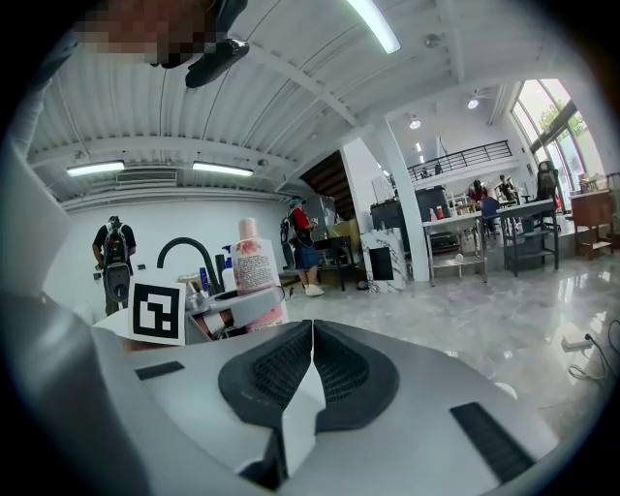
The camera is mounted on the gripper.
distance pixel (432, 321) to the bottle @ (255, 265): 1.37 meters.
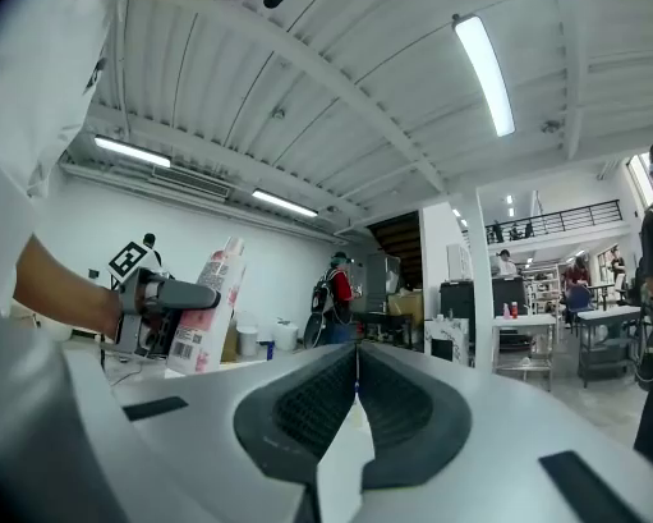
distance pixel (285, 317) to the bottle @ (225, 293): 4.28 meters.
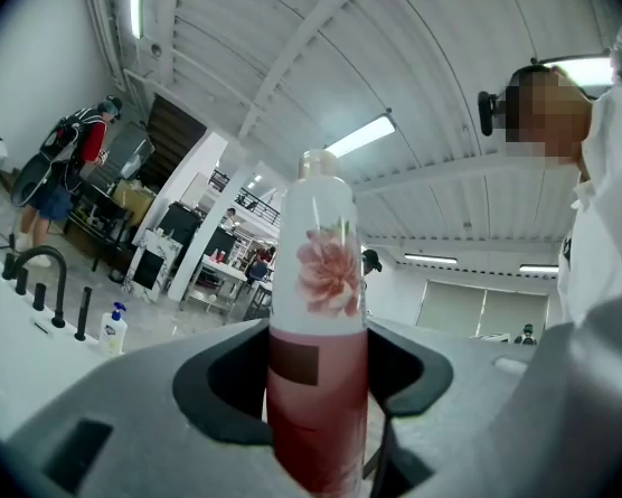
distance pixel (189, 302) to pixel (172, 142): 3.15 meters.
